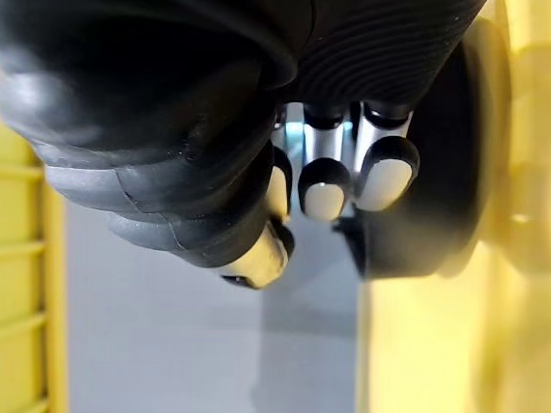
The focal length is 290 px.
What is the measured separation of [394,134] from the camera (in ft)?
0.367

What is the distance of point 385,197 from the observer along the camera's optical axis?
0.130 metres

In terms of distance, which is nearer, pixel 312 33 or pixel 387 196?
pixel 312 33

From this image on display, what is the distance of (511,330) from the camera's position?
99 millimetres

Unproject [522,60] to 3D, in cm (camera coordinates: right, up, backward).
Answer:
(11.7, 6.9, -13.9)

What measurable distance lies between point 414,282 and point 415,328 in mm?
25

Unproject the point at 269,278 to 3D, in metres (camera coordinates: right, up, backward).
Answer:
(-0.003, -0.030, -0.118)

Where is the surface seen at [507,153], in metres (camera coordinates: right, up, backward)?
(0.116, 0.026, -0.147)

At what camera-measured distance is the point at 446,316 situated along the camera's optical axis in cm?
13.0

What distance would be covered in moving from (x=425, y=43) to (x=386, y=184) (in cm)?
5.8

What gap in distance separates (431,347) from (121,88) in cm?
16.1

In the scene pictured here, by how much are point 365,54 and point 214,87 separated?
0.044 meters

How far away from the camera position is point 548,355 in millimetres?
125

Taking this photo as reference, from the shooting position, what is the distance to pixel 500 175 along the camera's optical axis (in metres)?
0.151

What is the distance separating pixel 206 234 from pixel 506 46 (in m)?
0.172

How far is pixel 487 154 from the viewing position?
0.512 ft

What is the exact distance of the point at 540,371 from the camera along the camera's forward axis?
0.418 feet

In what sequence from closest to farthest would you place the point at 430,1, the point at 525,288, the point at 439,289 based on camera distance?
the point at 430,1
the point at 525,288
the point at 439,289

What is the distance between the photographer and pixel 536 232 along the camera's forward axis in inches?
5.29

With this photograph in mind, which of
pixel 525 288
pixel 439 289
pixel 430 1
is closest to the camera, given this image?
pixel 430 1

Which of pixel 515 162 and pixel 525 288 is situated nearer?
pixel 525 288

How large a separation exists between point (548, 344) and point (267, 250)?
0.135 m

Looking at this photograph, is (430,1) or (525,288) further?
(525,288)
